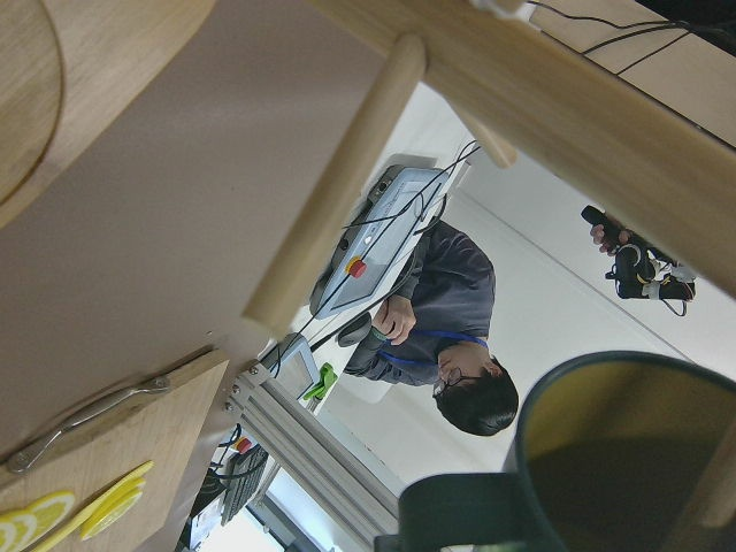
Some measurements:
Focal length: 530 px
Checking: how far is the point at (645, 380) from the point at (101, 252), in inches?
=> 10.2 inches
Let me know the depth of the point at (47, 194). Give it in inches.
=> 9.2 inches
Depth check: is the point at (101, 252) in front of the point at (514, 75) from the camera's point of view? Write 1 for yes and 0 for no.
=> 0
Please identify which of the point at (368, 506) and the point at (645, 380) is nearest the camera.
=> the point at (645, 380)
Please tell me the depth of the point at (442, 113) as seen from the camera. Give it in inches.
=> 32.1 inches
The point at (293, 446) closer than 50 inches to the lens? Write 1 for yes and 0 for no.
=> 1
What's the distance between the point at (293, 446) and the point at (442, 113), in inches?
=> 21.3 inches
